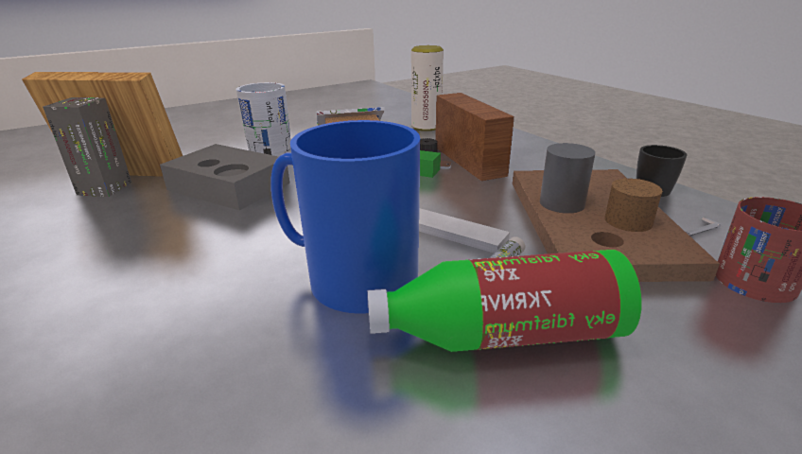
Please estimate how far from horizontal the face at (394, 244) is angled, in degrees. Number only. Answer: 89
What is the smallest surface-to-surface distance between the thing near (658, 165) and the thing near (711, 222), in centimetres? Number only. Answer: 6
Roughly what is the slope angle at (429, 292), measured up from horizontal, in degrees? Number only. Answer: 38
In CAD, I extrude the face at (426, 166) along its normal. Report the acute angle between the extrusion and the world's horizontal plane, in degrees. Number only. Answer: 0
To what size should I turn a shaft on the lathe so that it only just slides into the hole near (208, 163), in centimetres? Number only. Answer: 3
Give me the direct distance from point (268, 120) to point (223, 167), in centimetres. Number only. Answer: 12
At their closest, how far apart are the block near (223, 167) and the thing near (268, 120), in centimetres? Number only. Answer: 4
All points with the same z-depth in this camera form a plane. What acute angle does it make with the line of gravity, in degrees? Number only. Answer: 29
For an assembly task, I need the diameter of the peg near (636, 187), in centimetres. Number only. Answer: 4
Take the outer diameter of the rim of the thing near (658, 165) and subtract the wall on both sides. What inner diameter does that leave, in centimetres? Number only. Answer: 4
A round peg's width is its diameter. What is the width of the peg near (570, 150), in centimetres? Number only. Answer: 5
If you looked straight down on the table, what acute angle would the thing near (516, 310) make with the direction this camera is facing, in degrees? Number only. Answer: 84
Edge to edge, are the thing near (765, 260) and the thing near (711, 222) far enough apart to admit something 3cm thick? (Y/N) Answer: Y
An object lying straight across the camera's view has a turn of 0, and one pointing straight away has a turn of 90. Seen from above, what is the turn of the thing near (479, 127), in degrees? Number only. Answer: 69
